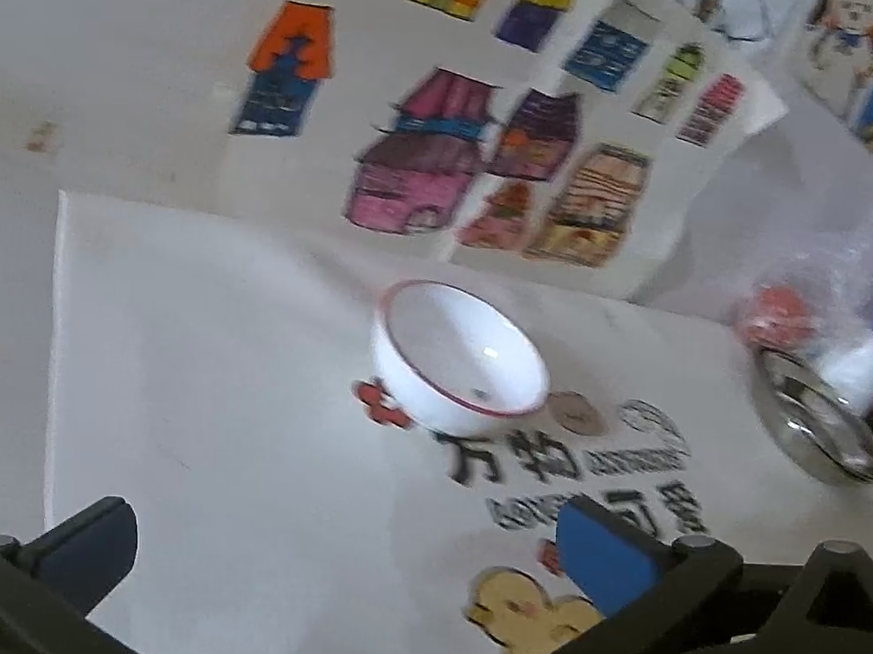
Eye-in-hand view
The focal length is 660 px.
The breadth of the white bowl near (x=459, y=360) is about 0.084 metres.
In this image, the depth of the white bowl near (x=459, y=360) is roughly 0.336 metres.
